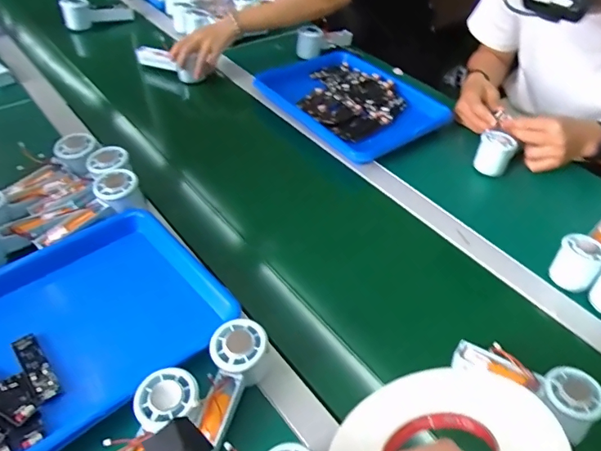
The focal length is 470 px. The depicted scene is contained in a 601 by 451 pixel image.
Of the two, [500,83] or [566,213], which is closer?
[566,213]

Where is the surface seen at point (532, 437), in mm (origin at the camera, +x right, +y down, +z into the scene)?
(150, 137, 294)

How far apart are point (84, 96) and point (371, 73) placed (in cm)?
84.8

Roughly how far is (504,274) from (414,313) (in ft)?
3.089

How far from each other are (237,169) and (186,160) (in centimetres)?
13.8

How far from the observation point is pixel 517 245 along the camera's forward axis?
0.850 meters

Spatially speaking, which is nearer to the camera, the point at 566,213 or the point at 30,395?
the point at 30,395

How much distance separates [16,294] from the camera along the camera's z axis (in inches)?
24.01

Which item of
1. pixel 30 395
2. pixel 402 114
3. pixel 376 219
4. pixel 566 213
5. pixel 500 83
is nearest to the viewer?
pixel 30 395

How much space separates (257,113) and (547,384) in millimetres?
821

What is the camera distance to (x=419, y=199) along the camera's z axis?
748 mm

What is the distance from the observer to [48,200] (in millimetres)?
677

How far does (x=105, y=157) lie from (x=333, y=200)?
77.7 centimetres

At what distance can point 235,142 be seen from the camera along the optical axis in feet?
3.910

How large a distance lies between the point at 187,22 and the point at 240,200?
0.490 m

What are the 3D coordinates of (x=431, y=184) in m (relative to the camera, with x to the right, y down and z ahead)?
(0.235, -0.073, 0.831)

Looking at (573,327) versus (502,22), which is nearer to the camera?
(573,327)

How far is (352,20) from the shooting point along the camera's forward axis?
1157 millimetres

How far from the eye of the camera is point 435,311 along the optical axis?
61.87 inches

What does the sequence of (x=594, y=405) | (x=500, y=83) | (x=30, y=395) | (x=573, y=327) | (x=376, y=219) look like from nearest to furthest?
(x=594, y=405)
(x=30, y=395)
(x=573, y=327)
(x=500, y=83)
(x=376, y=219)

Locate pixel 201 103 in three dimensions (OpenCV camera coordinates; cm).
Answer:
(-20.9, -26.1, 103.7)

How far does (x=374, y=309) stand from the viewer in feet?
5.252

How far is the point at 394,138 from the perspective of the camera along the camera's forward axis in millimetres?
833
